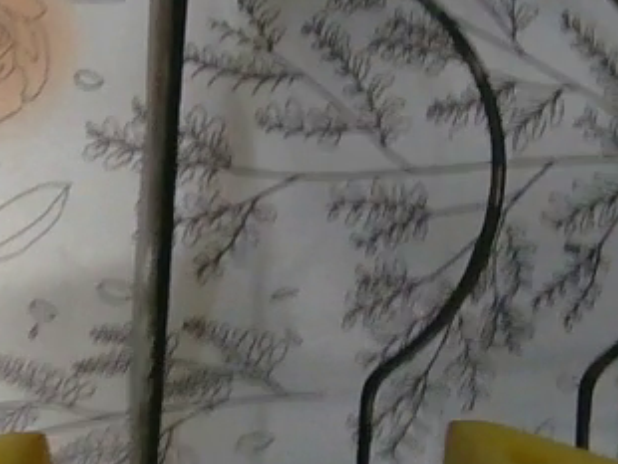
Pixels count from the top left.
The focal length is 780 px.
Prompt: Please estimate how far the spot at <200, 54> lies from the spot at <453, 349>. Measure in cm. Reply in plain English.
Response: distance from the spot at <200, 54> to the spot at <453, 349> is roughly 7.1 cm

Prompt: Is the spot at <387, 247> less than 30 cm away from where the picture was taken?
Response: Yes

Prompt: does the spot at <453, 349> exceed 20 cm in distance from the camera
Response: No

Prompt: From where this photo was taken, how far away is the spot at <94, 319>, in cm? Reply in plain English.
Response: From the viewpoint of this photo, the spot at <94, 319> is 13.3 cm away.

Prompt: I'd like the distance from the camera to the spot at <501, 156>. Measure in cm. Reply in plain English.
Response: The distance from the camera to the spot at <501, 156> is 14.7 cm.

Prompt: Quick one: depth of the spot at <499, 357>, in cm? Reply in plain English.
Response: Along the camera's viewing axis, the spot at <499, 357> is 15.1 cm out.

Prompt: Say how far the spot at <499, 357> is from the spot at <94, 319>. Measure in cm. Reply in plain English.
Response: Straight-line distance, the spot at <499, 357> to the spot at <94, 319>: 7.5 cm.

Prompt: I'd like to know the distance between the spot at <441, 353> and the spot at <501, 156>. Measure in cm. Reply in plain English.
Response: The spot at <441, 353> and the spot at <501, 156> are 3.8 cm apart.

